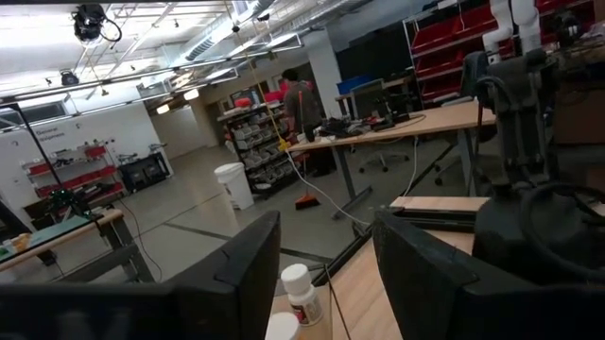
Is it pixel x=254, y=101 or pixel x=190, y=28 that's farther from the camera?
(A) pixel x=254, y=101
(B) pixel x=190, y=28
B
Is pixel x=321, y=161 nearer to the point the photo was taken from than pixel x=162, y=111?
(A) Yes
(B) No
A
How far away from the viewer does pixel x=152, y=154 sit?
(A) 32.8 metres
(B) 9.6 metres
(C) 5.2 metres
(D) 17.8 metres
C
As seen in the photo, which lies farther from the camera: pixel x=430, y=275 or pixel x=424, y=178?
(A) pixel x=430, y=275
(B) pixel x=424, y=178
B
